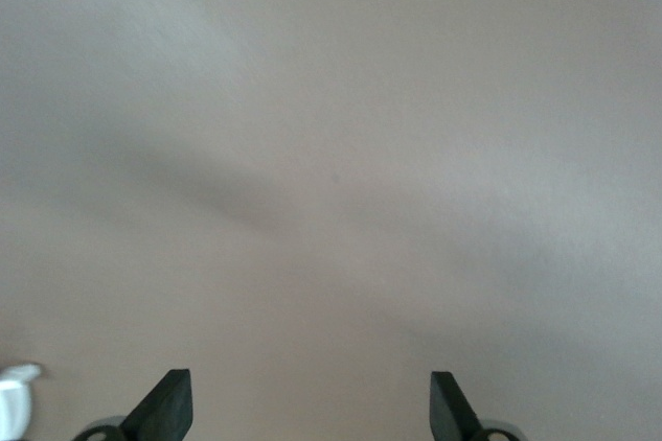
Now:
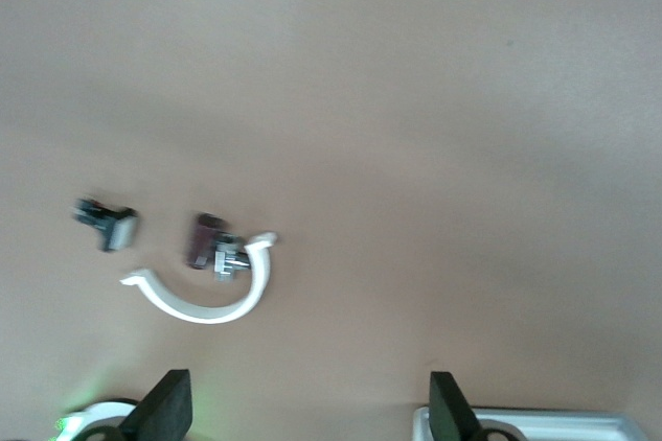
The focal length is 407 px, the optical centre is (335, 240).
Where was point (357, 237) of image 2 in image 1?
[150, 381]
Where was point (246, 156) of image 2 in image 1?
[4, 265]
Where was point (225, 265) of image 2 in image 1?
out of view
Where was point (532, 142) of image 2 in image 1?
[363, 292]
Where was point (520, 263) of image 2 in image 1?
[353, 430]
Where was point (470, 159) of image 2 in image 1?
[290, 302]
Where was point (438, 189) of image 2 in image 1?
[252, 333]
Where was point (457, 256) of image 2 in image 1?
[277, 415]
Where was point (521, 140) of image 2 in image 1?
[350, 288]
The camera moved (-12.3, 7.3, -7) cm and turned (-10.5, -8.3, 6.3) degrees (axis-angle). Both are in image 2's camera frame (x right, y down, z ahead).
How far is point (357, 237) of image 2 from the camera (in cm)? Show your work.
Same point in image 1: (150, 381)
Lens distortion: small
Without the rotation = (150, 381) rotated by (10.5, 8.3, -6.3) degrees = (235, 311)
Parallax in x = 235 - 357 = -122 px
Pixels from centre = 235 - 335 = -100 px
Depth = (focal length · move right - pixels from centre · move ahead) / parallax = (407 · (-12.3) - (-100) · (-7)) / (-122) = (-5006.1 - 700) / (-122) = -5706.1 / (-122) = 46.8 cm
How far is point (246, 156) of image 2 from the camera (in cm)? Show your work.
Same point in image 1: (4, 265)
Lens distortion: small
Without the rotation = (4, 265) rotated by (10.5, 8.3, -6.3) degrees = (93, 221)
Parallax in x = 93 - 246 = -153 px
Pixels from centre = 93 - 335 = -242 px
Depth = (focal length · move right - pixels from centre · move ahead) / parallax = (407 · (-12.3) - (-242) · (-7)) / (-153) = (-5006.1 - 1694) / (-153) = -6700.1 / (-153) = 43.8 cm
